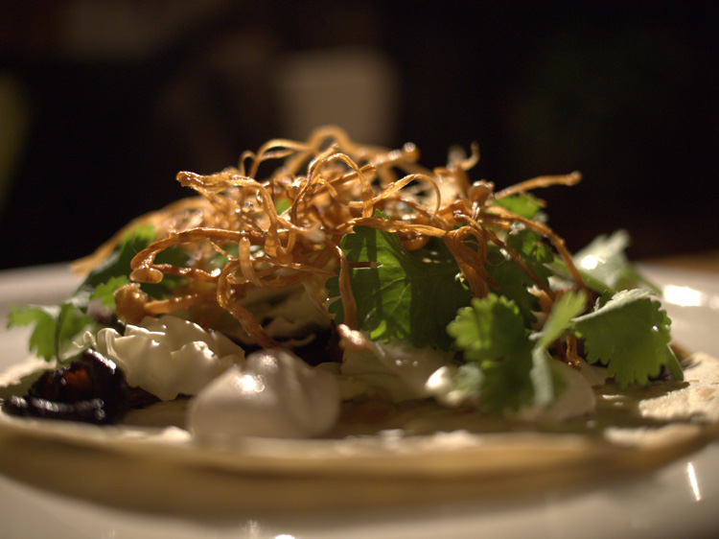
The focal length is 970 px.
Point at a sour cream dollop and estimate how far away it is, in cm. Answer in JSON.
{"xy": [168, 356], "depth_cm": 20.0}
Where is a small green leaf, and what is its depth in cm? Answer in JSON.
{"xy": [402, 288], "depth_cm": 19.9}
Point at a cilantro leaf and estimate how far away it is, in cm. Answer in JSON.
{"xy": [92, 289], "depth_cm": 24.0}
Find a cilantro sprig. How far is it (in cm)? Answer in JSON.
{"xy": [527, 353], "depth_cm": 17.8}
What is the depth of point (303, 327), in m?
0.212
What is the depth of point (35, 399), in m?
0.194
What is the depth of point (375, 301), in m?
0.197
